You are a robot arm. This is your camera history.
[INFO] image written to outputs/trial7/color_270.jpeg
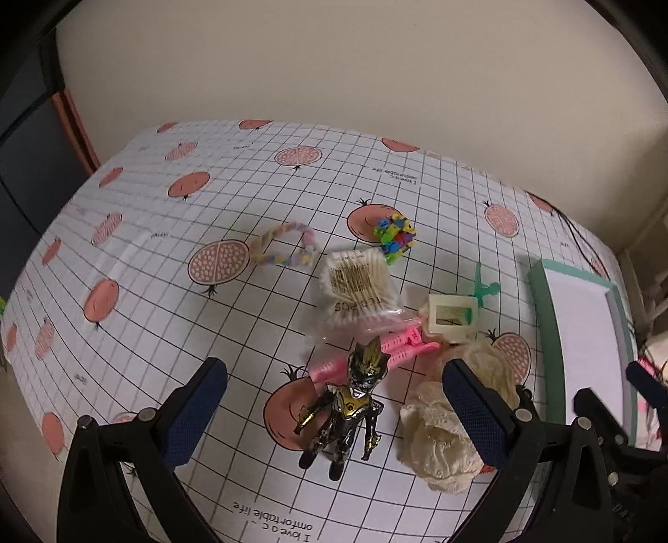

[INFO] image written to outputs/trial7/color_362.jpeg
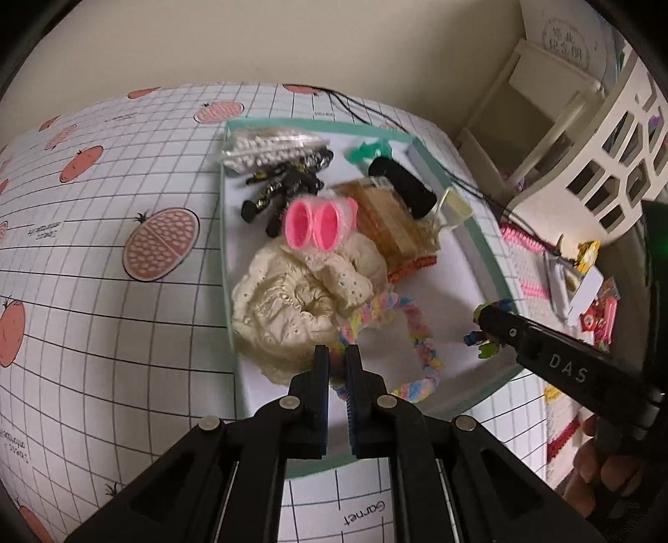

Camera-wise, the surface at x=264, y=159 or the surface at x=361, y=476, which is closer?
The surface at x=361, y=476
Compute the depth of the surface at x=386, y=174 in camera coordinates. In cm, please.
About 23.1 centimeters
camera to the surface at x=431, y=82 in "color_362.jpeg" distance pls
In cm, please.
About 35.9 centimeters
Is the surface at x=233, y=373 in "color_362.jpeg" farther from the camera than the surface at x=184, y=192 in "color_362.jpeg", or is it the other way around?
The surface at x=184, y=192 in "color_362.jpeg"
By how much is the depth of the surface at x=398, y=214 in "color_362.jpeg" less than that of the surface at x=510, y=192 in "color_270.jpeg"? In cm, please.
14.9 centimeters
